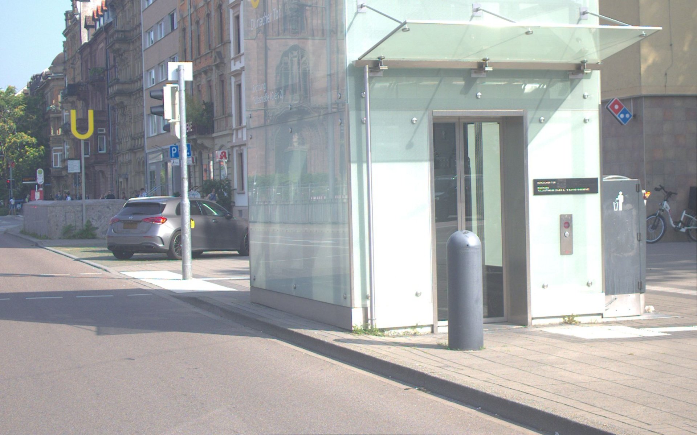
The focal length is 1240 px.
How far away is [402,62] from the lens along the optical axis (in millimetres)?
11527

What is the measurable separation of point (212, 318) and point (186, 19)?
65424 millimetres

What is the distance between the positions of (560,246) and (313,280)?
2602mm

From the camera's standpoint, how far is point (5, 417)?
28.7 ft

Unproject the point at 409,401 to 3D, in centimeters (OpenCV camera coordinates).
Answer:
(48, 141, 938)

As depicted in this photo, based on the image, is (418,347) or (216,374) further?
(418,347)

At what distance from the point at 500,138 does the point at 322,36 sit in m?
2.12

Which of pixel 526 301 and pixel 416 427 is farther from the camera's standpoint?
pixel 526 301

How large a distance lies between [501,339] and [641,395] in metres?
3.68

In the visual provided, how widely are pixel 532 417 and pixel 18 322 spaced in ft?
28.8

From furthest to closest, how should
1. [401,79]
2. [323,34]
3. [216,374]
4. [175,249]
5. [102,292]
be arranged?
[175,249], [102,292], [323,34], [401,79], [216,374]

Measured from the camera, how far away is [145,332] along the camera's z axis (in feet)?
46.0

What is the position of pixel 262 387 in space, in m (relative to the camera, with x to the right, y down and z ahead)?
(-0.67, 1.39, 9.94)

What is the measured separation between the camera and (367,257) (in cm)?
1184

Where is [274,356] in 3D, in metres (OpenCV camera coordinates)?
(-0.68, 1.35, 11.84)

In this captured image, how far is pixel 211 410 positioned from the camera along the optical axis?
8947mm

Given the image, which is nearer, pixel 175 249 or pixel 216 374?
pixel 216 374

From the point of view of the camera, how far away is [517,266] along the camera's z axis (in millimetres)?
12838

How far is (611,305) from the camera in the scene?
1274 centimetres

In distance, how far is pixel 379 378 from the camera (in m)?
10.3

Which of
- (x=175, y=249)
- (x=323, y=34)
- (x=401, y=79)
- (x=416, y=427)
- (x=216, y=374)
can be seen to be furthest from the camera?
(x=175, y=249)

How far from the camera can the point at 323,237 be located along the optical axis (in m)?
12.8

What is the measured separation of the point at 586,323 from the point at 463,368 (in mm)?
2696
